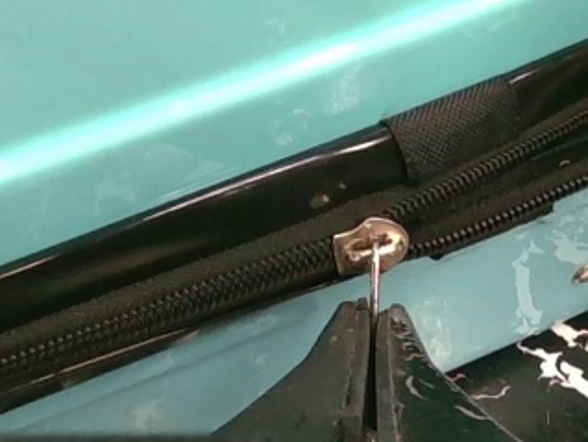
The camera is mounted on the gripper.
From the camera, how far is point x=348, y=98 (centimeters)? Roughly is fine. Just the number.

14

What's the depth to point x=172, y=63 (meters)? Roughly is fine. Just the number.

0.13

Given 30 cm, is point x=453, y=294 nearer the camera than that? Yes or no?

Yes.

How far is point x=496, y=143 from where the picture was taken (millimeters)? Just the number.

153

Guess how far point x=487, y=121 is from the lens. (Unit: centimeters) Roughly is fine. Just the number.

15

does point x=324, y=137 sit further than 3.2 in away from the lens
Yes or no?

Yes.

